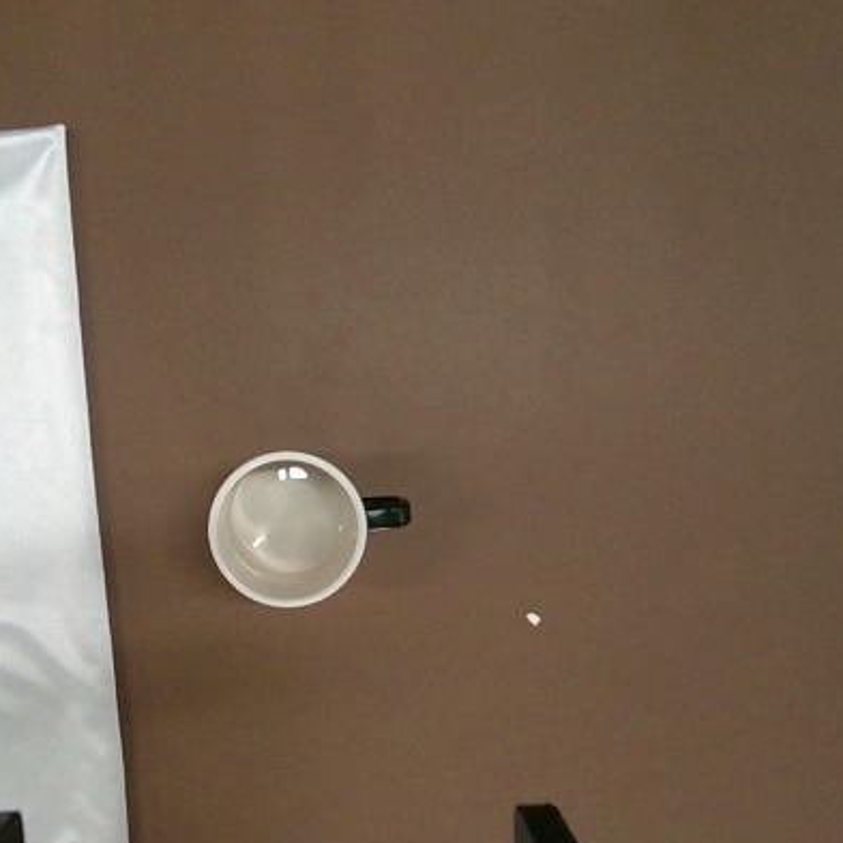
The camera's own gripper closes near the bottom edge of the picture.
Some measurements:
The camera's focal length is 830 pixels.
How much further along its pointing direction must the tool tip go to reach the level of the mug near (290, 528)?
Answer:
About 418 millimetres, forward only.
